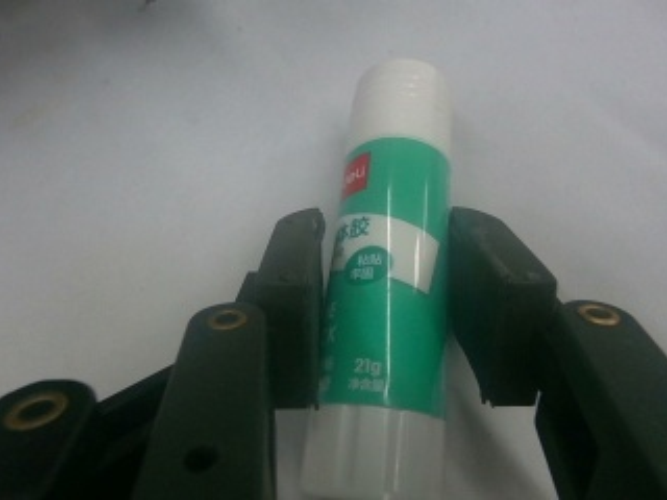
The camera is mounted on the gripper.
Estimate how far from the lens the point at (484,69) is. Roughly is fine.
6 inches
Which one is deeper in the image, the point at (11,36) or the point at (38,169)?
The point at (11,36)
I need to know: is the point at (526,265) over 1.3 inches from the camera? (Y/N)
Y
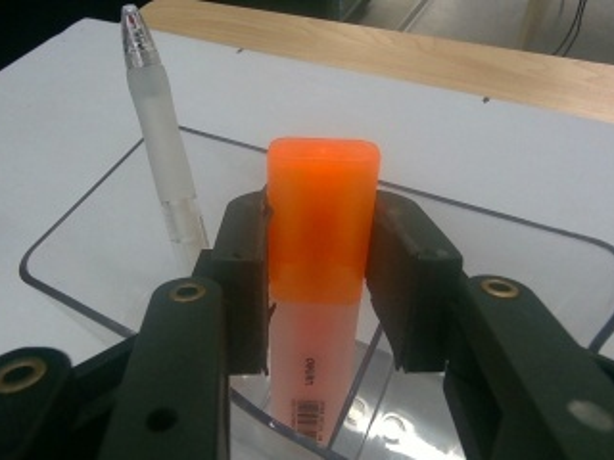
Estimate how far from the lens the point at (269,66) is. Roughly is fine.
13 inches
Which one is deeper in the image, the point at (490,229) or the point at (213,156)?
The point at (213,156)
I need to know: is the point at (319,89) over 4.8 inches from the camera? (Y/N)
Y
